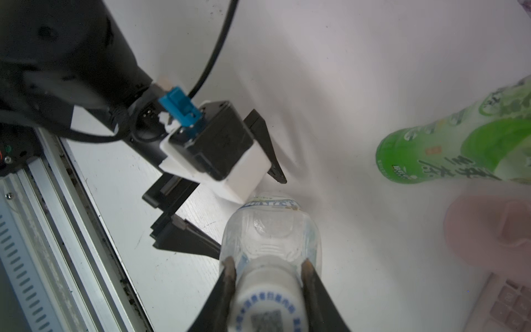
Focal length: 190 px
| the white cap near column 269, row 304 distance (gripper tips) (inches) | 1 |
